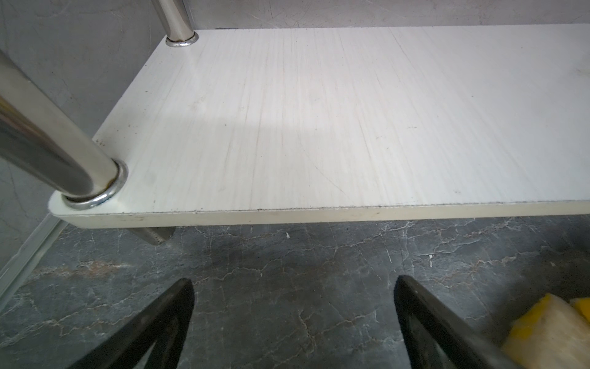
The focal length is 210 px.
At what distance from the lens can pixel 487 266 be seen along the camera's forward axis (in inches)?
5.85

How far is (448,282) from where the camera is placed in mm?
143

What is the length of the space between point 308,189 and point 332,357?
0.314 ft

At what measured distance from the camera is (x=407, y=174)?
11.5 centimetres

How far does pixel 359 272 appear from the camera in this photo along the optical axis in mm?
148

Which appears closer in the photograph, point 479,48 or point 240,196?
point 240,196

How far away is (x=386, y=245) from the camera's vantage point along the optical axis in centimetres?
15.8

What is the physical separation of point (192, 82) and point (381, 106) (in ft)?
0.48

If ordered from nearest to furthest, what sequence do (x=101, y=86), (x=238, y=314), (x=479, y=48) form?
(x=238, y=314) → (x=479, y=48) → (x=101, y=86)

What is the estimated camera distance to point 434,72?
171 millimetres

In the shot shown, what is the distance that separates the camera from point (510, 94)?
15.4cm

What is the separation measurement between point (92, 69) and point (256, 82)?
0.24m

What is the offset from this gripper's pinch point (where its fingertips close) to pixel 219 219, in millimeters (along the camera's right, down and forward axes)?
(-39, -29, 14)

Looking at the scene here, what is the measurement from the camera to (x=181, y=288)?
8.7 cm

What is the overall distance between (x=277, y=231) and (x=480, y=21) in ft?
1.51

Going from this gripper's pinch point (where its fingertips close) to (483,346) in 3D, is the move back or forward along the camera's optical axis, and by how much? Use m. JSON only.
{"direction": "back", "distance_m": 0.045}

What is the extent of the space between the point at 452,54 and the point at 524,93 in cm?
6.3

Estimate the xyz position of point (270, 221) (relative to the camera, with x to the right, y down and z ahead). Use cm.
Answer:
(-1.3, 2.3, 11.0)

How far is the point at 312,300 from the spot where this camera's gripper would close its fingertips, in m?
0.05

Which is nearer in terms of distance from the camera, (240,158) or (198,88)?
(240,158)

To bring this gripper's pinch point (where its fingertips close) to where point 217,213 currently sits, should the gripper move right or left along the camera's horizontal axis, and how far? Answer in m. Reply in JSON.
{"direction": "left", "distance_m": 0.038}

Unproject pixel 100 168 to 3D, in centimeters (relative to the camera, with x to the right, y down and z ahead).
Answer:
(-9.9, -0.3, 10.5)

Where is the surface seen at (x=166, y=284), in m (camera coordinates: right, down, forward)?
(-0.089, 0.071, 0.144)

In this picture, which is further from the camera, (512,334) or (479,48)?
(479,48)

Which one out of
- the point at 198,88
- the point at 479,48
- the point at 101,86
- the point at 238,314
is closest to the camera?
the point at 238,314

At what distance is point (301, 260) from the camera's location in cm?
15.2

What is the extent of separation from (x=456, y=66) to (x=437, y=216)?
0.456 feet
